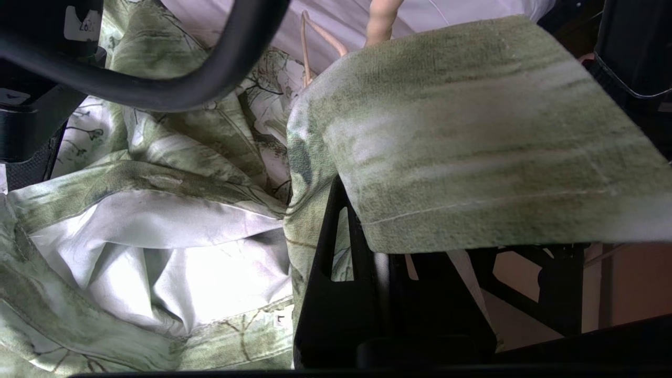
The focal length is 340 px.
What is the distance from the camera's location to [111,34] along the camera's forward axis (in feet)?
1.025

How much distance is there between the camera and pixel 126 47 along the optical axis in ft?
0.963

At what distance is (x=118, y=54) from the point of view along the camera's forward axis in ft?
0.966

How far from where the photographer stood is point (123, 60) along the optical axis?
0.290m

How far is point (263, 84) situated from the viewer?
373 mm

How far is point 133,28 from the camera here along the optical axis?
312 mm
